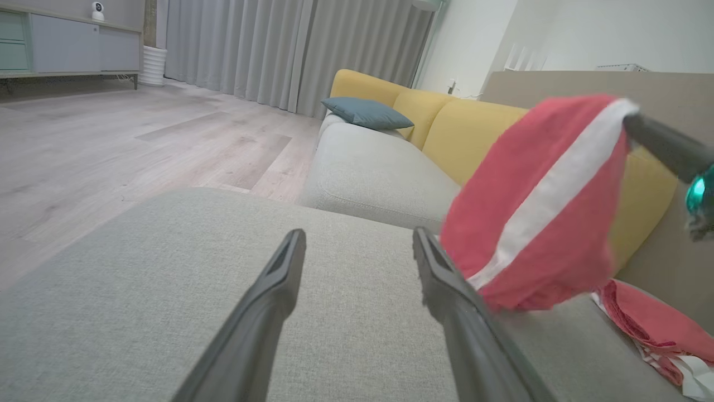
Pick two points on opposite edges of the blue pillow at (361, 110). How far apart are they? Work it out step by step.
Physical size ≈ 64.3 cm
Endpoints: (322, 100), (412, 125)
Size in pixels = √((412 − 322)² + (125 − 100)²) = 93 px
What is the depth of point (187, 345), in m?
0.21
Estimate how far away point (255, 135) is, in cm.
211.2
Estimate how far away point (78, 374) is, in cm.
17.5
